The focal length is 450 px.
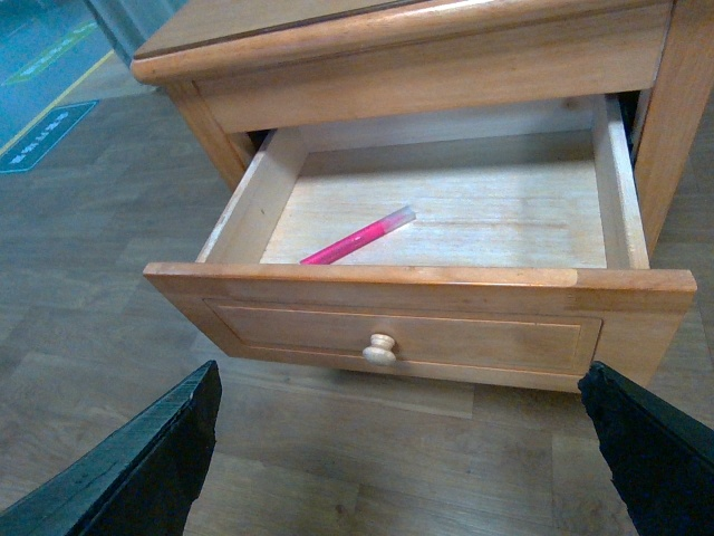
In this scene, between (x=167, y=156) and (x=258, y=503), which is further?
(x=167, y=156)

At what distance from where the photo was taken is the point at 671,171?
0.366m

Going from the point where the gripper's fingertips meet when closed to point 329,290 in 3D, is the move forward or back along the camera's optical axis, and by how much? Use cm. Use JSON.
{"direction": "forward", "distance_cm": 20.6}

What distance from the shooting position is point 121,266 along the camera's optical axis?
1.064 meters

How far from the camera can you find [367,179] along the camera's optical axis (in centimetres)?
51.4

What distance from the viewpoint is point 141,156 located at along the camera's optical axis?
1.377 metres

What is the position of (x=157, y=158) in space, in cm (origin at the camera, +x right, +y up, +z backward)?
(-60.8, 35.3, -134.3)

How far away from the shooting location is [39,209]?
1.355 metres

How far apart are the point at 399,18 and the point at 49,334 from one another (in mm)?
1034

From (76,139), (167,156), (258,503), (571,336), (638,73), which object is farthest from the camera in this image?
(76,139)

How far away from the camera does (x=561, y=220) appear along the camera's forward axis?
400 millimetres

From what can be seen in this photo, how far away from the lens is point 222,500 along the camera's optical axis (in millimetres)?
641

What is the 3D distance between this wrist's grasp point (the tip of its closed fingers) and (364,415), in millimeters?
590

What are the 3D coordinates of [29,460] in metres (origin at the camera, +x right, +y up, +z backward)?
(-0.590, -0.335, -0.790)

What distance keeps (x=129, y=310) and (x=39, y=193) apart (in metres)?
0.786

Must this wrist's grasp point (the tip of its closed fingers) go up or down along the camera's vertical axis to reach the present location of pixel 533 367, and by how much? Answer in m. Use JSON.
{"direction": "down", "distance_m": 0.046}

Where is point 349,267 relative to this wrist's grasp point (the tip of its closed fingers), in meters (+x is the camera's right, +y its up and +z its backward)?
(-0.013, 0.027, -0.196)

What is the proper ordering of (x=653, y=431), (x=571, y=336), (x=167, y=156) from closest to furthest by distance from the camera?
1. (x=653, y=431)
2. (x=571, y=336)
3. (x=167, y=156)

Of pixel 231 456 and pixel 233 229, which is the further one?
pixel 231 456

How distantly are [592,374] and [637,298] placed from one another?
173 millimetres

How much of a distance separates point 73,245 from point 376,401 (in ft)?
3.216

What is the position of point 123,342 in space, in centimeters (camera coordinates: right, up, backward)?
(-48.1, -14.0, -90.6)

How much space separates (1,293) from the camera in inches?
44.56

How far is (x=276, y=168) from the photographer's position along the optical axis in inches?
19.62

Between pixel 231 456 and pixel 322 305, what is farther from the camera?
pixel 231 456

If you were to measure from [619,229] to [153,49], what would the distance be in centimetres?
41.7

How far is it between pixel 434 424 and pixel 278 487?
0.788 ft
